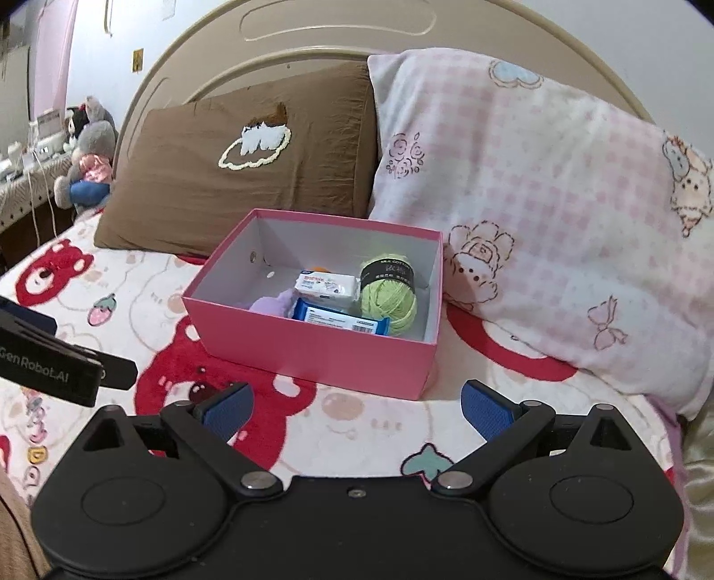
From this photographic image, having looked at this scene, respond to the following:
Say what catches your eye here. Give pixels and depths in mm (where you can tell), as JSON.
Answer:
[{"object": "brown pillow", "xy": [250, 161], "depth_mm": 496}, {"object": "pink checked pillow", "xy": [536, 201], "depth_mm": 372}, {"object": "green yarn ball", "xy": [388, 299], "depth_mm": 402}, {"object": "white packet", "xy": [326, 286], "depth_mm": 431}, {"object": "pink box", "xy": [313, 348], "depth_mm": 343}, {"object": "blue packet", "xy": [339, 319]}]

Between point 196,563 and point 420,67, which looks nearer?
point 196,563

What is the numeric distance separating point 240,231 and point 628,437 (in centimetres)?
47.3

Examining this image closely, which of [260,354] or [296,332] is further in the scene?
[260,354]

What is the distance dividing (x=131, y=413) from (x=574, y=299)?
586 millimetres

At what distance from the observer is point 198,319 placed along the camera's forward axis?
13.95 inches

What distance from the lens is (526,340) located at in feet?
1.405

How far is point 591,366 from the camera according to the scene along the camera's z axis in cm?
37.4

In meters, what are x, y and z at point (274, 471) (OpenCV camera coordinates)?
(-0.085, 0.166, 0.305)

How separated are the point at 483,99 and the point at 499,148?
0.070 meters

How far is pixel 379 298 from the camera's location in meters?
0.406

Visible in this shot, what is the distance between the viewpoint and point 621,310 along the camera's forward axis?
0.337 metres

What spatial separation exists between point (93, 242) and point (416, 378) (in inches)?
30.54

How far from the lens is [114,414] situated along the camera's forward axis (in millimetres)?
70

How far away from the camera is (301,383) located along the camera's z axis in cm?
39.0

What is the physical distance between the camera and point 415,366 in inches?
12.92

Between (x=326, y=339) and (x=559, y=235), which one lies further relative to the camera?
(x=559, y=235)

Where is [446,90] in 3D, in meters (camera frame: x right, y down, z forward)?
(0.118, -0.288, 0.360)
